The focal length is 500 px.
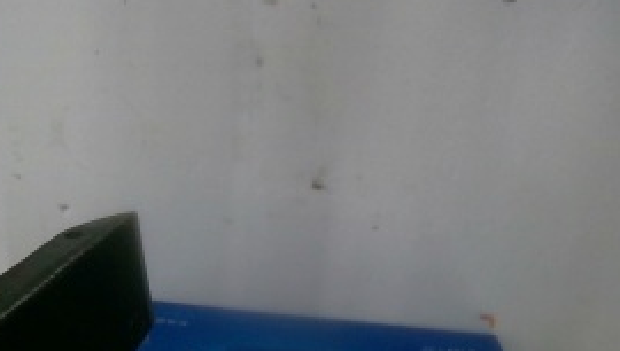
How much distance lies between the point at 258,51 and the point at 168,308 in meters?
0.16

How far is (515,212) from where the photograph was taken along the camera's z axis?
0.28 m

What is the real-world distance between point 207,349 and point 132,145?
12.4cm

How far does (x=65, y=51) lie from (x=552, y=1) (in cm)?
26.4

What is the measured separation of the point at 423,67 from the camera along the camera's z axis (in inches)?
10.69

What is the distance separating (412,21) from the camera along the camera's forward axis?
0.27 metres

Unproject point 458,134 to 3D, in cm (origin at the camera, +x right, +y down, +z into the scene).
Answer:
(8.3, -2.3, 27.7)

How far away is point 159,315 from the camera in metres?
0.30

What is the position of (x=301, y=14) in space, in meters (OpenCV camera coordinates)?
(-0.004, -0.085, 0.272)

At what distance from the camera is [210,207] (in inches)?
11.71

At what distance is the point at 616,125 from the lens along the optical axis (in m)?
0.27

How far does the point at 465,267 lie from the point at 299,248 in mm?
100

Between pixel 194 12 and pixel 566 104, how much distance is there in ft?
0.68

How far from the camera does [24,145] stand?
0.986ft

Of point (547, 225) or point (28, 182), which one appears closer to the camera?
point (547, 225)

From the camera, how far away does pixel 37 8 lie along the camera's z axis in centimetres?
28.4

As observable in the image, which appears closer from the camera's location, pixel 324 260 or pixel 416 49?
pixel 416 49

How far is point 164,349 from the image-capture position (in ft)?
0.85

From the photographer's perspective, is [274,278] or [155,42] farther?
[274,278]

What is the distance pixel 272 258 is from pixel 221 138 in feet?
0.25

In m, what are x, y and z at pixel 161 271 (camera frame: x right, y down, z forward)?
(-0.091, 0.060, 0.308)
